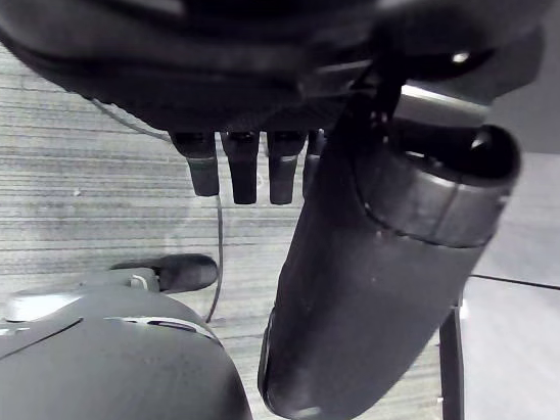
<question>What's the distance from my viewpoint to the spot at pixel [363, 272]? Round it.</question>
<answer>around 5 centimeters</answer>
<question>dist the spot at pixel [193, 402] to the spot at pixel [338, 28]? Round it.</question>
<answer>around 11 centimeters</answer>
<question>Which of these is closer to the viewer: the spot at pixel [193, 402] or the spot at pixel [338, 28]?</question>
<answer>the spot at pixel [338, 28]</answer>
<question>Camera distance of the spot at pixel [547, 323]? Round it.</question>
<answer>around 50 centimeters</answer>
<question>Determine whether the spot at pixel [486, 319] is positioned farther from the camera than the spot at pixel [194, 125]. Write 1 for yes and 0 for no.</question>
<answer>1</answer>
